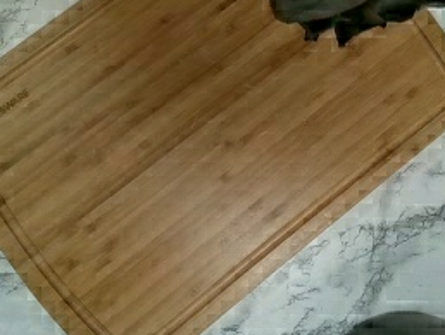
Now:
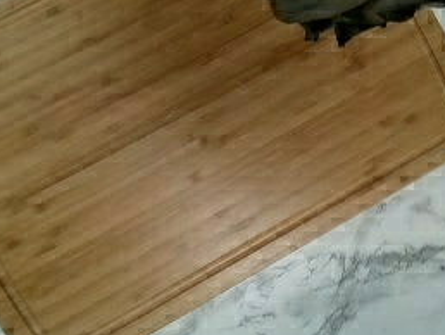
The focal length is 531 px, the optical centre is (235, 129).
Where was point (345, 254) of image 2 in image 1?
[373, 224]
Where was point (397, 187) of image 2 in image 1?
[407, 158]
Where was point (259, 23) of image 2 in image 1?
[260, 28]
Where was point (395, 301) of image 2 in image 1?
[425, 259]
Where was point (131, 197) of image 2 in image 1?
[171, 205]
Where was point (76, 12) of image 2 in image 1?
[92, 46]
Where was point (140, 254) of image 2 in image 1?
[188, 255]
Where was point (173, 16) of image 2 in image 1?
[181, 34]
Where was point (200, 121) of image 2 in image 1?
[222, 126]
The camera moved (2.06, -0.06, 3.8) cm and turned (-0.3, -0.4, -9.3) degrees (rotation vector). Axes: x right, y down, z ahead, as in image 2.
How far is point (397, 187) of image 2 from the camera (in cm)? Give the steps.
Same point in image 1: (407, 158)
Lens distortion: small
With the camera's turn undone = (407, 158) rotated by (0.3, 0.4, 9.3) degrees = (404, 183)
Shift in x = 404 - 397 = 7 px, too small to triangulate
Estimated depth ≈ 42.8 cm
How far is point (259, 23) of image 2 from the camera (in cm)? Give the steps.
Same point in image 1: (260, 28)
Lens distortion: small
With the camera's turn undone = (260, 28) rotated by (0.3, 0.4, 9.3) degrees = (280, 31)
Shift in x = 280 - 259 = 21 px
Pixels from centre = 280 - 235 = 45 px
Depth = (focal length × move right - pixels from centre × move ahead) / shift = (531 × 2.06 - 45 × 3.8) / 21 = (1093.86 - 171) / 21 = 922.86 / 21 = 43.9 cm
